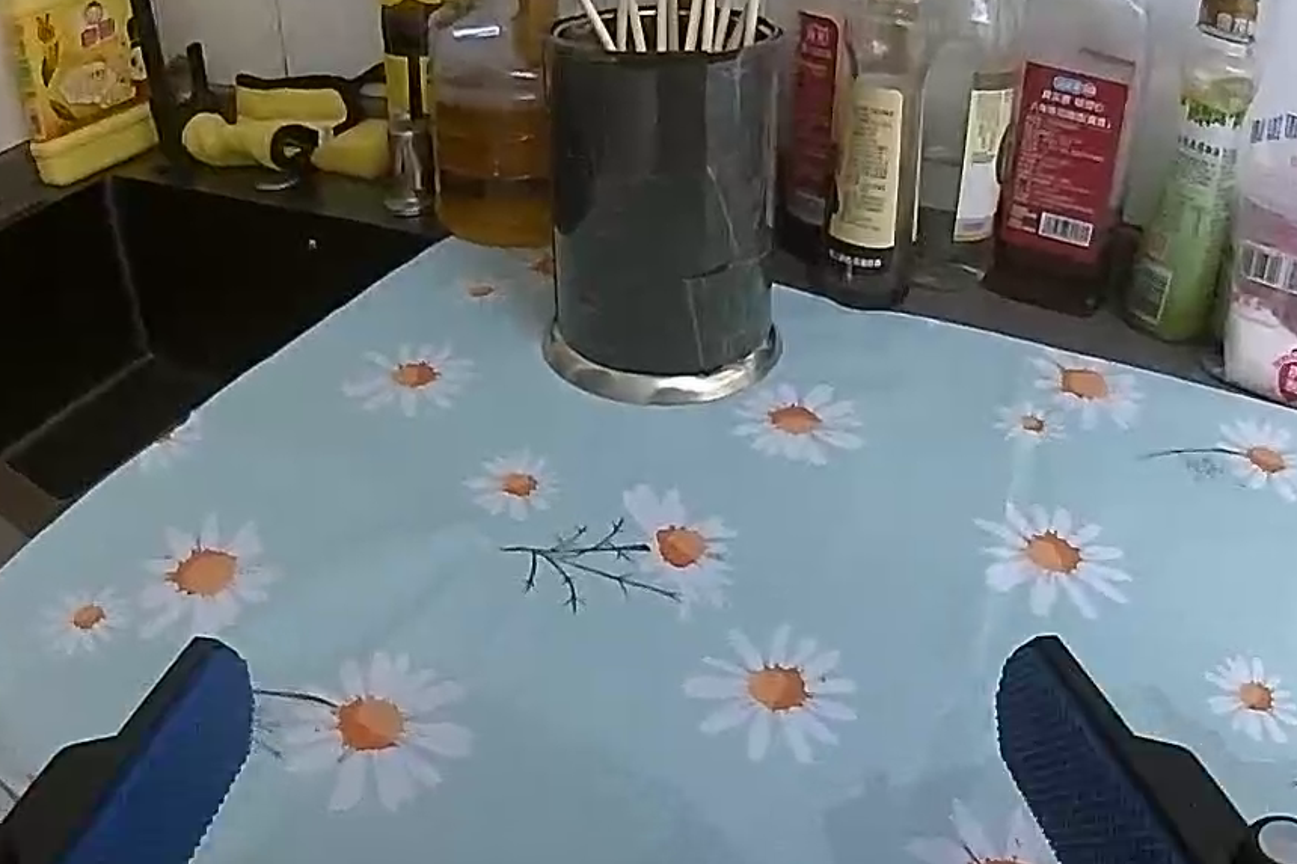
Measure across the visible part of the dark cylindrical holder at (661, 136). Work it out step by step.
True span ~ 9.6 cm
Edges: (554, 209), (771, 213)
Span in pixels = sqrt((771 - 554)**2 + (213 - 209)**2) = 217 px
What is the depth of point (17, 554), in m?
0.334
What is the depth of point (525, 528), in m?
0.357
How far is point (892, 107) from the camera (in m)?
0.443
